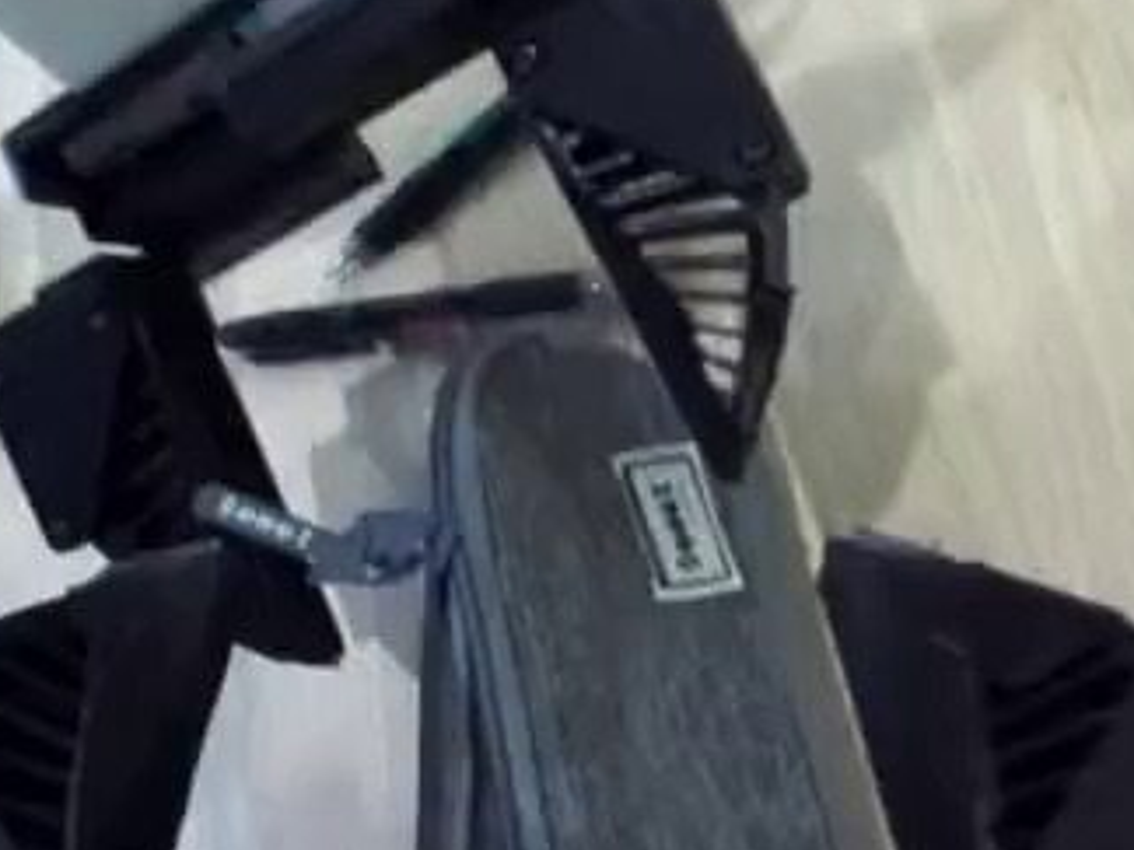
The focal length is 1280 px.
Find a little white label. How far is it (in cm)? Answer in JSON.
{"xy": [659, 473], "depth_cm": 28.9}
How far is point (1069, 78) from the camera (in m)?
0.315
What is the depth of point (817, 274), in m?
0.332
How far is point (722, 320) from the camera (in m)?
0.253
